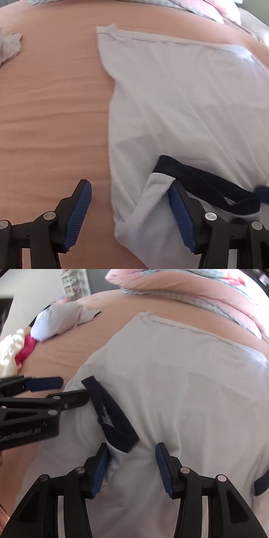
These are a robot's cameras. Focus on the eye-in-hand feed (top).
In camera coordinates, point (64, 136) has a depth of six inches.
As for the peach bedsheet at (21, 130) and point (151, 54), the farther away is point (151, 54).
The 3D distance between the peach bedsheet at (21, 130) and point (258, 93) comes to fourteen inches.
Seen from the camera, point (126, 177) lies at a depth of five inches.
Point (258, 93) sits nine inches from the camera.
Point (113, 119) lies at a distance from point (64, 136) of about two inches.
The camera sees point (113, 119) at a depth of six inches.
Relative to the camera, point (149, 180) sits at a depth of four inches.
